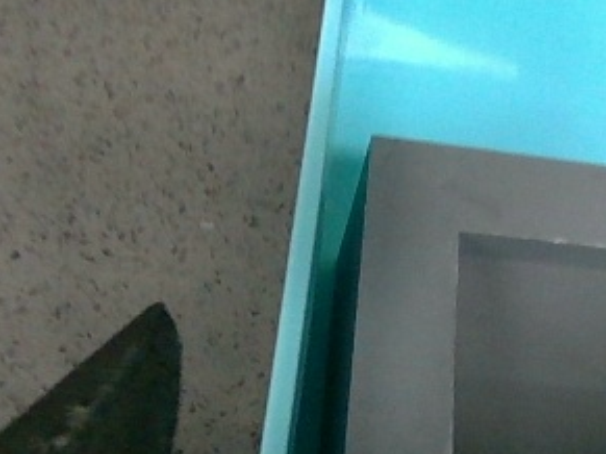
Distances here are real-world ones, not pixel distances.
Q: Please give distance of the spot at [380, 38] from the spot at [88, 28].
A: Around 0.098 m.
Q: Depth reading at the spot at [271, 311]?
A: Around 0.250 m.
Q: What's the distance from my viewpoint to the spot at [380, 38]?
A: Around 0.283 m.
Q: depth of the spot at [130, 442]
A: Around 0.089 m.
Q: Judging from the image, how far is the spot at [271, 311] from the spot at [130, 442]?
A: Around 0.161 m.
Q: Which of the spot at [457, 413] or the spot at [109, 76] is the shorter distance from the camera?
A: The spot at [457, 413].
Q: Can you tell how far the spot at [325, 150] is from the camera?
A: Around 0.160 m.
